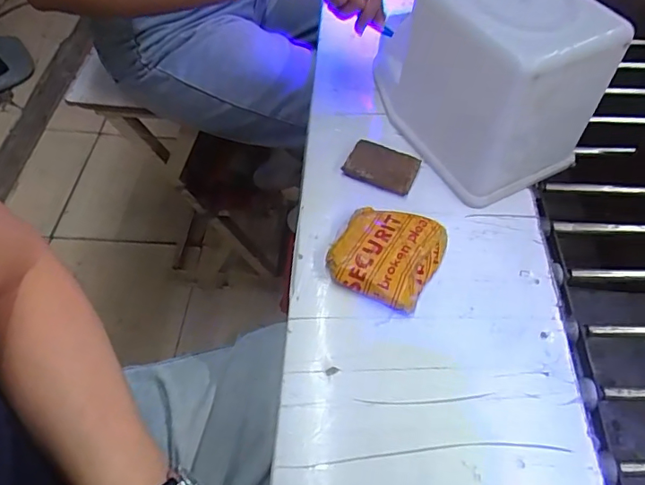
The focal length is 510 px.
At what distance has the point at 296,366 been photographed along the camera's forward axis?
0.399 metres

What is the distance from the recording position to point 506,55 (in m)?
0.369

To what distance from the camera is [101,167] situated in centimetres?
172.5

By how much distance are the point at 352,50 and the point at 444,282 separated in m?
0.354

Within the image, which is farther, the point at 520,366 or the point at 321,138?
the point at 321,138

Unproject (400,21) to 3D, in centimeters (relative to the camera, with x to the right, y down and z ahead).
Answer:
(8.8, -24.9, 55.6)

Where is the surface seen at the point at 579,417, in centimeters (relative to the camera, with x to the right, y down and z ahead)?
(19.3, 13.1, 37.9)

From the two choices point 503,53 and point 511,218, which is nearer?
point 503,53

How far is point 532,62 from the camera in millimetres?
366

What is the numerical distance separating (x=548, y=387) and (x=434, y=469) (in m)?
0.112

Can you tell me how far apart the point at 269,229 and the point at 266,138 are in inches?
29.29

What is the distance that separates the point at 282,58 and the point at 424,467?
1.882 feet

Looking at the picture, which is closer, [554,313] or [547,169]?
[554,313]

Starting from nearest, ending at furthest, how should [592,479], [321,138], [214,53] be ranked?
[592,479] < [321,138] < [214,53]

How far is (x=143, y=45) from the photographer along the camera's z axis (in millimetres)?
723

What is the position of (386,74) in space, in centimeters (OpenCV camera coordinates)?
(7.2, -18.8, 55.9)

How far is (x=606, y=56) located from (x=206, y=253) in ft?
3.904

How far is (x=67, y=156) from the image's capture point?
1733mm

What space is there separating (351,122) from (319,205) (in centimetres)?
11.5

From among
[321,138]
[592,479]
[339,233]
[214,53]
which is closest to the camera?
[592,479]

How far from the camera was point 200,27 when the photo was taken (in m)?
0.718

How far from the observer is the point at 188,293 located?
135.8 cm

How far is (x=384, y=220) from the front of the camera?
0.454 metres
